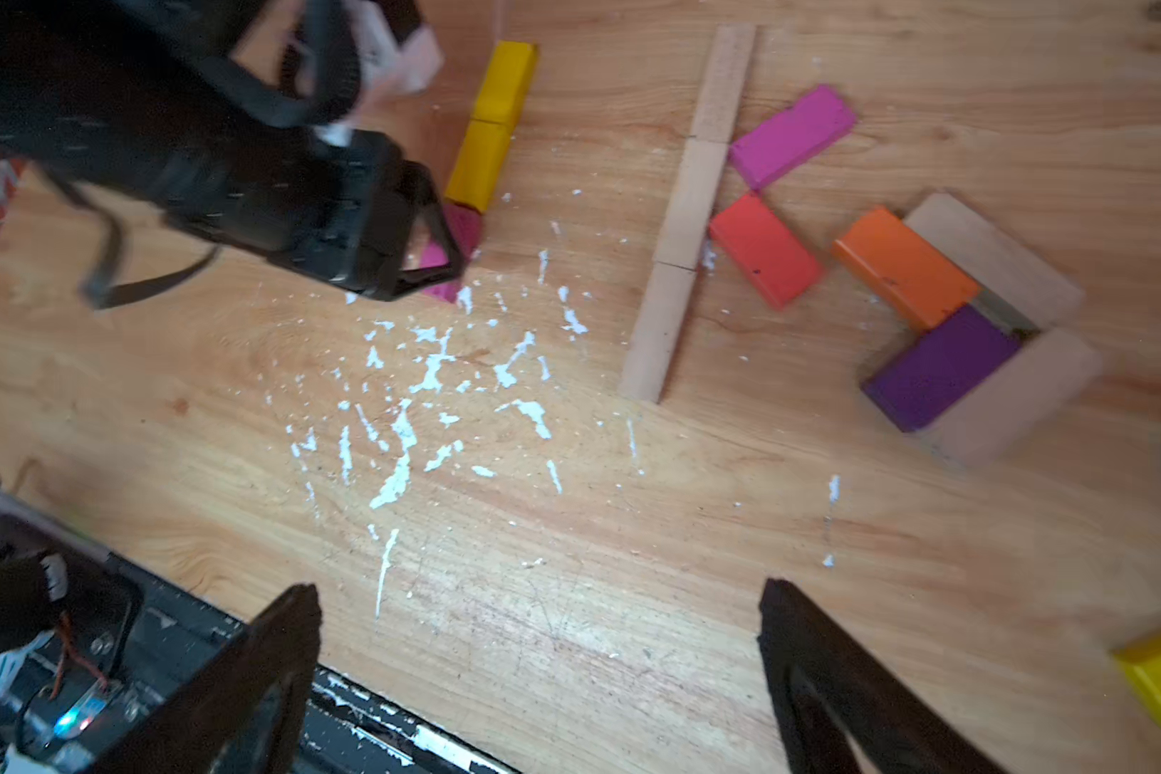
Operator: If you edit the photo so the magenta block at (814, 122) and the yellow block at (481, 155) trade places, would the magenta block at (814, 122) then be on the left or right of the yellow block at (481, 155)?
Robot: left
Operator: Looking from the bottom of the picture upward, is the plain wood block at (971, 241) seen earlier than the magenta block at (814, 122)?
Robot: yes
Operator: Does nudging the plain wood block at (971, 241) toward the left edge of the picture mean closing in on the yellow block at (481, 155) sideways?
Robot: yes
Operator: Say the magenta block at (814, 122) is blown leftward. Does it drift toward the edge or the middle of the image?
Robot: the middle
